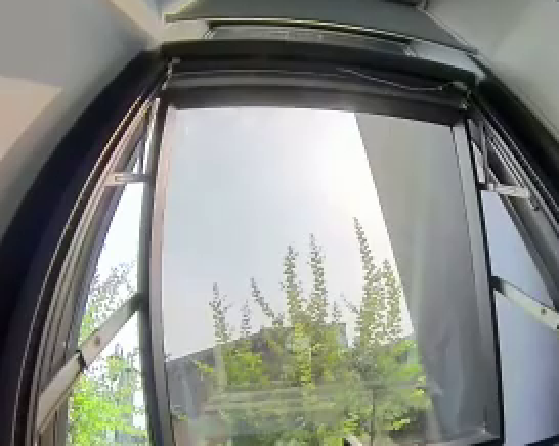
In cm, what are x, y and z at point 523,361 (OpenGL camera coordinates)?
(45.6, -24.4, -42.2)

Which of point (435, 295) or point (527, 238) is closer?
point (527, 238)

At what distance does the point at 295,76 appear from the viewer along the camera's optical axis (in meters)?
0.680

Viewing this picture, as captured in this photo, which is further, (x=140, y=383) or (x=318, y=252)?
(x=318, y=252)

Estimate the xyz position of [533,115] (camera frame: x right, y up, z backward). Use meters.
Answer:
(0.475, 0.258, -0.503)

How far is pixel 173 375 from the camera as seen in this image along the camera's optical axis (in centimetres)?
53.2

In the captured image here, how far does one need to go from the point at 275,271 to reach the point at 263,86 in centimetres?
39.4

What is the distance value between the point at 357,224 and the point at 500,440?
0.560 m

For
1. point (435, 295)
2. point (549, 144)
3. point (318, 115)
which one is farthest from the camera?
point (318, 115)

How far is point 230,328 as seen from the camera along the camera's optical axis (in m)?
0.559

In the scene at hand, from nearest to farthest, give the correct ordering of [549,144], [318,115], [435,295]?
[549,144] < [435,295] < [318,115]

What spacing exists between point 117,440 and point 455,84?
0.979 meters

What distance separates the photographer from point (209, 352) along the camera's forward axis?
54.4 cm

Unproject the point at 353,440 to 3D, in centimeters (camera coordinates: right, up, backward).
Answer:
(11.4, -39.6, -46.5)

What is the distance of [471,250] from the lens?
1.967 ft

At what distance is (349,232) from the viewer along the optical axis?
62.2cm

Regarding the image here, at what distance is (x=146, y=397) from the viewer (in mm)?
491

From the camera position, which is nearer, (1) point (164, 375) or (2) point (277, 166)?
(1) point (164, 375)

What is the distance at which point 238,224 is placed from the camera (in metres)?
0.629

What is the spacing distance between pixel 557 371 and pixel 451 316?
0.817ft

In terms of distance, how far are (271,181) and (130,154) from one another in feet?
0.853

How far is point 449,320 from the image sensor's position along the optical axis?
553mm

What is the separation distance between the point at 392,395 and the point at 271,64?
0.716 metres
